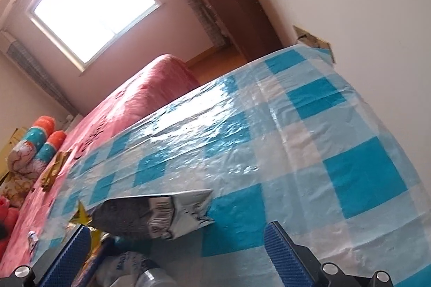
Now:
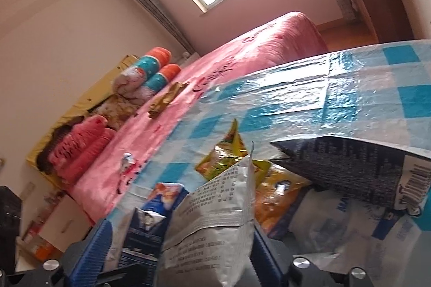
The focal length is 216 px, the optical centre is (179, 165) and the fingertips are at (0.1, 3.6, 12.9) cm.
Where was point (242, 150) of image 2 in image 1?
[88, 221]
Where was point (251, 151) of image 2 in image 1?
[92, 221]
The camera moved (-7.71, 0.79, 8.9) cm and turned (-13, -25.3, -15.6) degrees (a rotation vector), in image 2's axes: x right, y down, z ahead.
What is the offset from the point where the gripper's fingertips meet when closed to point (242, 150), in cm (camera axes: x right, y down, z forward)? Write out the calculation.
Same point in image 1: (88, 221)
Lens distortion: too large to triangulate
Estimated depth ≈ 23.8 cm
Right of the camera ≈ 7.2 cm
Down from the camera ≈ -1.7 cm
From the fingertips = (right, down, depth) − fingertips = (7.2, -1.7, 23.8) − (0.1, 3.6, 12.9) = (7.1, -5.3, 10.9) cm
Would the fingertips close on that exact spot? no
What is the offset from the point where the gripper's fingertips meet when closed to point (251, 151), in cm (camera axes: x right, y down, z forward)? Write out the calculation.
Same point in image 1: (92, 221)
Lens distortion: too large to triangulate
Estimated depth ≈ 22.6 cm
Right of the camera ≈ 7.9 cm
Down from the camera ≈ -1.5 cm
From the fingertips = (right, down, depth) − fingertips = (7.9, -1.5, 22.6) − (0.1, 3.6, 12.9) = (7.8, -5.1, 9.7) cm
Would the fingertips close on that exact spot? no
